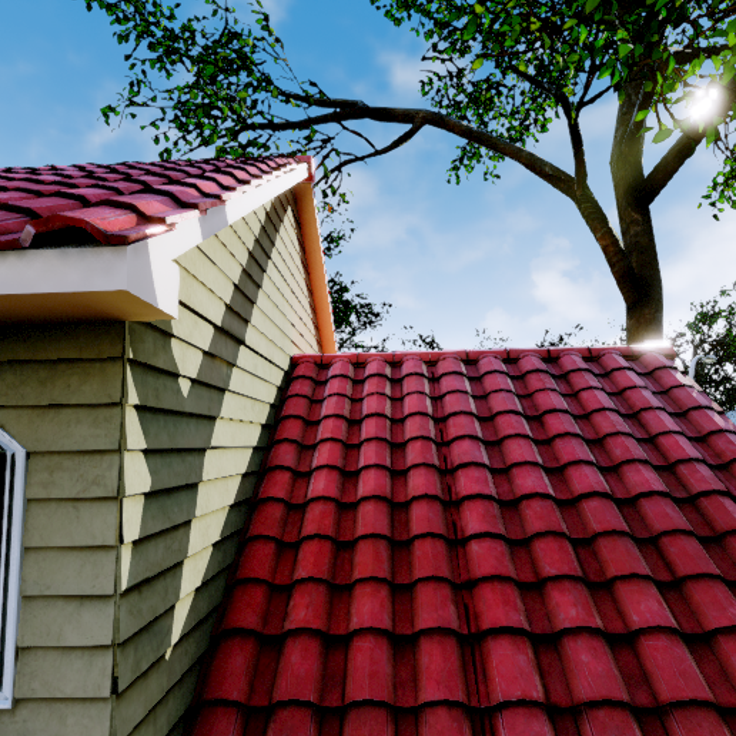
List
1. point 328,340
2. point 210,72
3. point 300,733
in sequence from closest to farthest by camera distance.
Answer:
1. point 300,733
2. point 328,340
3. point 210,72

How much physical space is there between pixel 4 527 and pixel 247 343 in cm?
255

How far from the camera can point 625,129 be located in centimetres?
1292

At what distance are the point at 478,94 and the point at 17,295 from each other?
2123 centimetres

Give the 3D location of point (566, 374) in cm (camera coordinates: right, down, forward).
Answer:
(263, 10, 598)

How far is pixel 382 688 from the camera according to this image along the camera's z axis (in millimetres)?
2974

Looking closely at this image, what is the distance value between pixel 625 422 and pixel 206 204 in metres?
4.83

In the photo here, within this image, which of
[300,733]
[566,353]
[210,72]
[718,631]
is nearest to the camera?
[300,733]

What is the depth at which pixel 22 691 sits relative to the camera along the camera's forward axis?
226 cm

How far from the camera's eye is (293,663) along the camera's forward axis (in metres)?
3.14

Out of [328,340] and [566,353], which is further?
[328,340]

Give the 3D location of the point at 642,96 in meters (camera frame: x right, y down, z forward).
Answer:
(6.66, -6.53, 11.40)

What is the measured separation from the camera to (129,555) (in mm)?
2445

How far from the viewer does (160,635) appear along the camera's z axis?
270 centimetres

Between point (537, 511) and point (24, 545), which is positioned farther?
point (537, 511)

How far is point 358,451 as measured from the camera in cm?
501

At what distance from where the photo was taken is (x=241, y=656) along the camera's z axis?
321 centimetres

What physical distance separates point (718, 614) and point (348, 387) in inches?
167

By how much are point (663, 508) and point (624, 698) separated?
1813 millimetres

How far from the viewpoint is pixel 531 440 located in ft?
16.3

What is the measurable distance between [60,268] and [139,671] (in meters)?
2.15

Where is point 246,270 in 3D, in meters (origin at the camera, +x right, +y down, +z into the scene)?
(-1.22, -0.96, 4.67)
